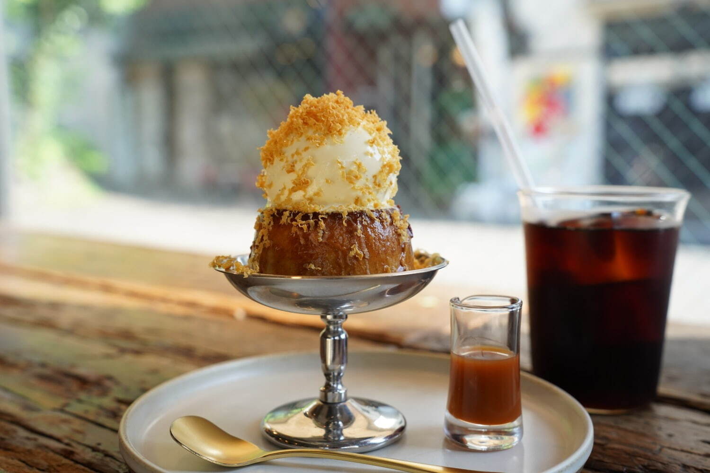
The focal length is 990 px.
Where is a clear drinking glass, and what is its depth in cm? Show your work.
Position in the image: (601, 288)
Edge pixels: (599, 411), (601, 186)
Apparent size = √((601 - 599)² + (411 - 186)²) = 225 px
Physical size ≈ 9.9 cm
Depth = focal length × physical size / apparent size = 990 × 9.9 / 225 = 43.6 cm
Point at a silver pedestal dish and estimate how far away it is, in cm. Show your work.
Position in the image: (333, 399)
Edge pixels: (329, 275), (336, 448)
Apparent size = √((336 - 329)² + (448 - 275)²) = 173 px
Physical size ≈ 7.0 cm
Depth = focal length × physical size / apparent size = 990 × 7.0 / 173 = 40.1 cm
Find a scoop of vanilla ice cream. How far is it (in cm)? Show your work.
Position in the image: (330, 159)
Edge pixels: (262, 162), (398, 154)
Apparent size = √((398 - 262)² + (162 - 154)²) = 136 px
Physical size ≈ 5.8 cm
Depth = focal length × physical size / apparent size = 990 × 5.8 / 136 = 42.2 cm
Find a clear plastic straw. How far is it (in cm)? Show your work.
Position in the image: (491, 104)
Edge pixels: (456, 21), (528, 188)
Apparent size = √((528 - 456)² + (188 - 21)²) = 182 px
Physical size ≈ 8.8 cm
Depth = focal length × physical size / apparent size = 990 × 8.8 / 182 = 47.9 cm
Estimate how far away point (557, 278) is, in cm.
44.0
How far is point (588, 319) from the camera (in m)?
0.433
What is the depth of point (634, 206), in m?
0.435
